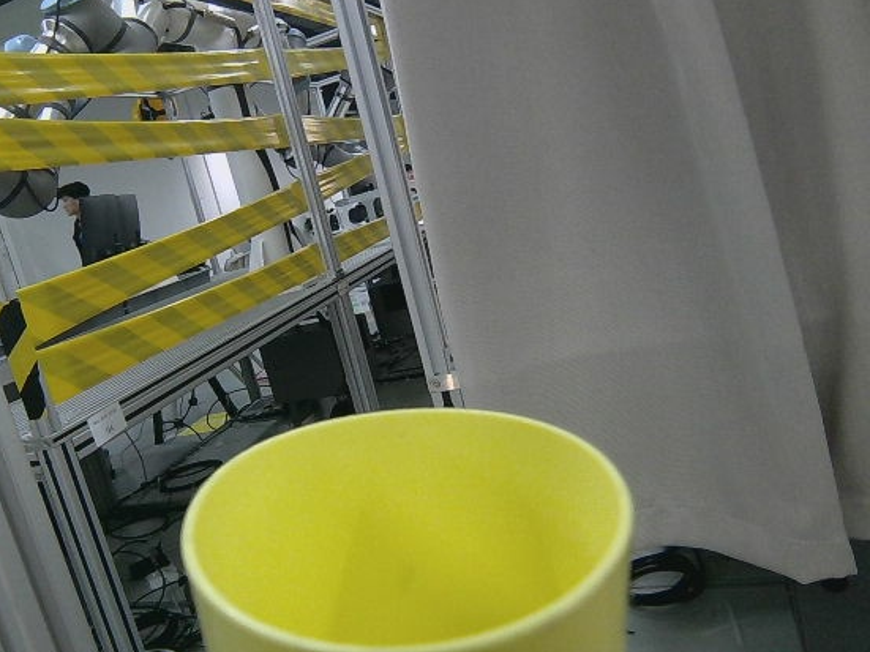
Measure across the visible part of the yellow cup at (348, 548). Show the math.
Actual size: about 6.7 cm
Opposite edges: (183, 548), (627, 548)
Apparent size = 627 - 183 = 444 px
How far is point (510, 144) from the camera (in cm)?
79.4
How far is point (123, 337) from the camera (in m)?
1.35
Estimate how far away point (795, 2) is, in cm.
67.5
